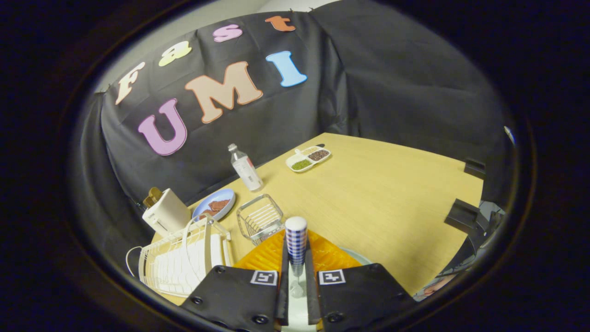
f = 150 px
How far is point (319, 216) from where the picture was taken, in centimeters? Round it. 31cm
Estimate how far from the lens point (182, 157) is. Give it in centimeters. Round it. 65cm
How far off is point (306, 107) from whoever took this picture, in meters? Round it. 0.80m
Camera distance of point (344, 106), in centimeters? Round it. 84cm
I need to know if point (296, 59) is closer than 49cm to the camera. no
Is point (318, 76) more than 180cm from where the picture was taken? no
